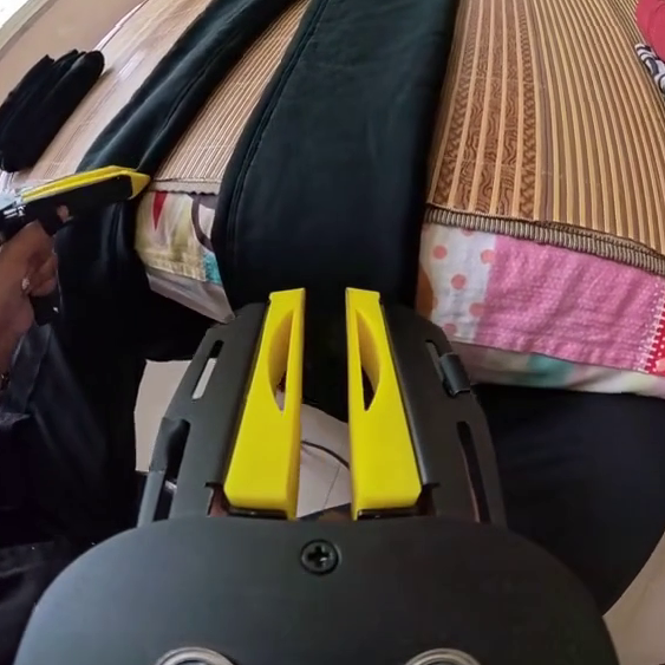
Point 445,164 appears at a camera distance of 7.5 in.
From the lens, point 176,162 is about 10.0 in away.
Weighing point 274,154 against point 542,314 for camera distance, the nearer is point 542,314.
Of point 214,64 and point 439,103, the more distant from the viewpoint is point 214,64.
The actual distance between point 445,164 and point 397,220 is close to 2.3 in.
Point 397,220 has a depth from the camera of 7.1 in.
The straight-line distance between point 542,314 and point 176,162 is 12.3 in.
